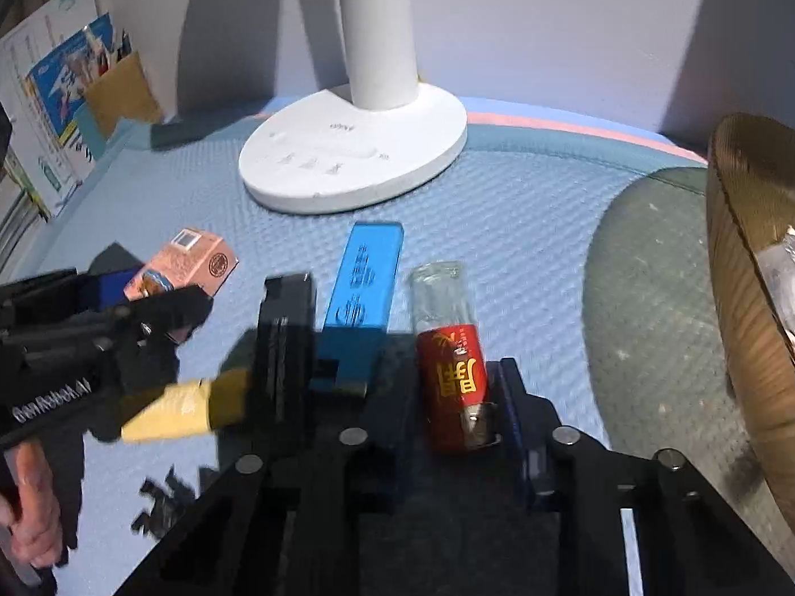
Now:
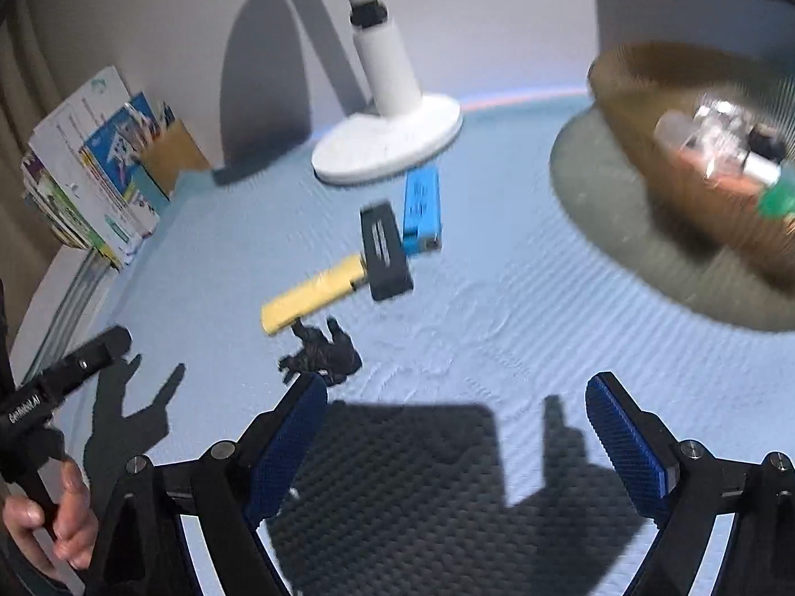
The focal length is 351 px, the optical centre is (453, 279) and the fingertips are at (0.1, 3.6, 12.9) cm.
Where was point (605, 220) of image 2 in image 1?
[645, 412]
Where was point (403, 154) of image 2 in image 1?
[362, 184]
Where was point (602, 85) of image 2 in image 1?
[720, 165]
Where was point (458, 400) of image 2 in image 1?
out of view
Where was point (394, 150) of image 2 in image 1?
[350, 173]
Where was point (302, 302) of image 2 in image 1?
[166, 426]
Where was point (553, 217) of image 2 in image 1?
[575, 386]
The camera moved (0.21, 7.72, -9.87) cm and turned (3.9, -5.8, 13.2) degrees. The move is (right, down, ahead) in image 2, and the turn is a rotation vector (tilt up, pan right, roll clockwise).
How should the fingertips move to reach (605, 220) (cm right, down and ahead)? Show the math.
Same point in image 1: (645, 412)
Lens distortion: too large to triangulate
Estimated depth ≈ 20.2 cm
Right of the camera ≈ 9.5 cm
Down from the camera ≈ -3.7 cm
Offset = (right, down, depth) − fingertips = (9.5, -3.7, 20.2) − (0.1, 3.6, 12.9) = (9.4, -7.3, 7.3) cm
Is that point where the fingertips would close? no
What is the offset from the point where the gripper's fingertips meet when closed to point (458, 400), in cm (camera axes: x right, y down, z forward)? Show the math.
Same point in image 1: out of view, so can't triangulate
Estimated depth ≈ 15.5 cm
Right of the camera ≈ 0.2 cm
Down from the camera ≈ 5.6 cm
Offset = (right, down, depth) − fingertips = (0.2, 5.6, 15.5) − (0.1, 3.6, 12.9) = (0.1, 2.0, 2.6) cm
Is that point where the fingertips would close? no
